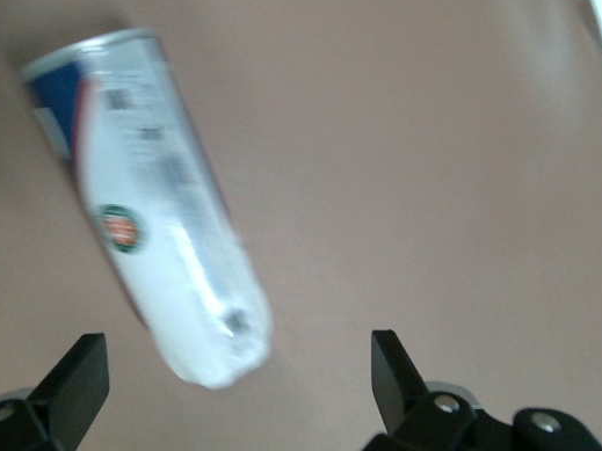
Is the can @ (158, 206) positioned to the left or right of the gripper in this frame? Answer: left
Along the approach vector, what's the offset from the TCP to the can @ (158, 206) in cm? Leave out the unit. Answer: 8.8
In image space from the wrist cam, does the gripper go up or down toward the can @ (158, 206)? Answer: up
